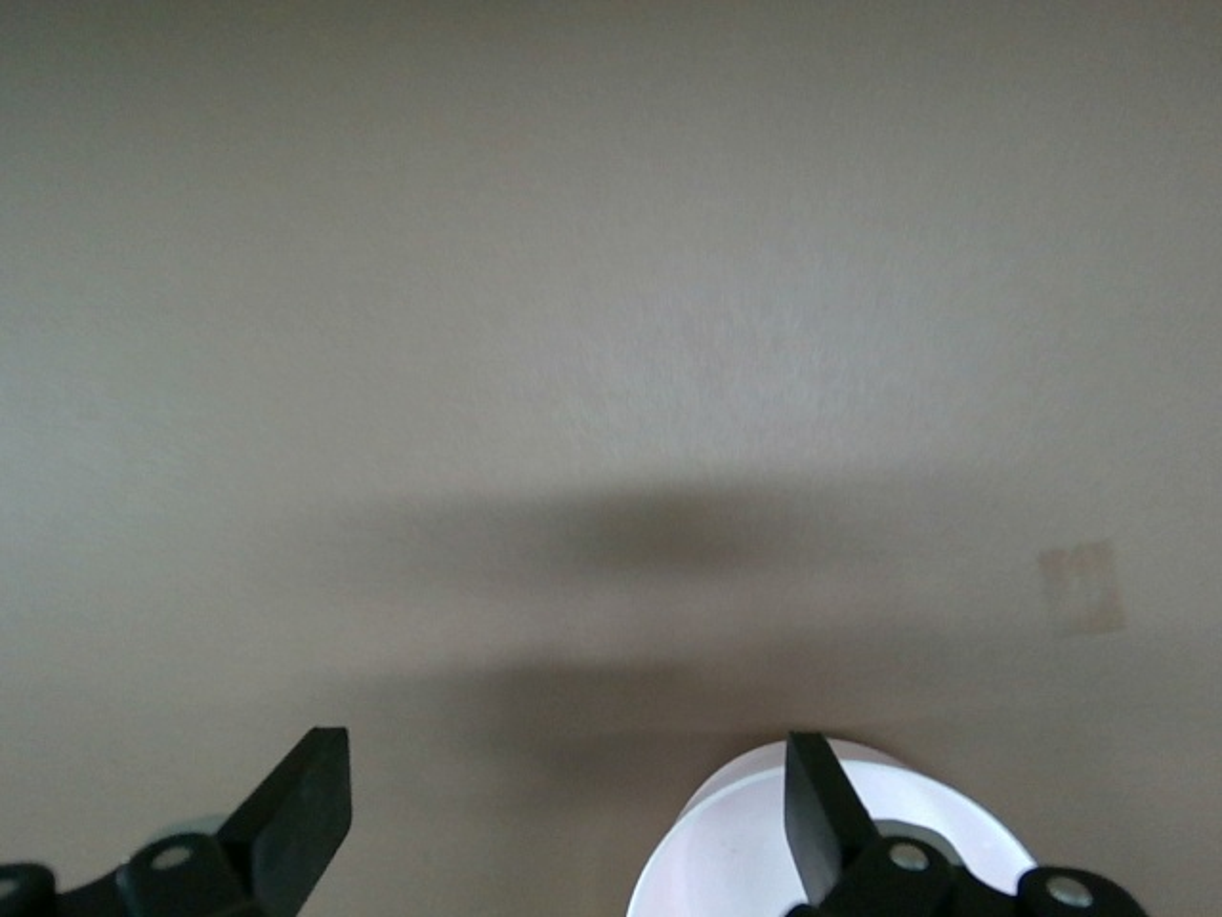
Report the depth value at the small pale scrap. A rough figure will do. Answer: 237mm
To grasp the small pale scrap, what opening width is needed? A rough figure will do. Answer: 23mm
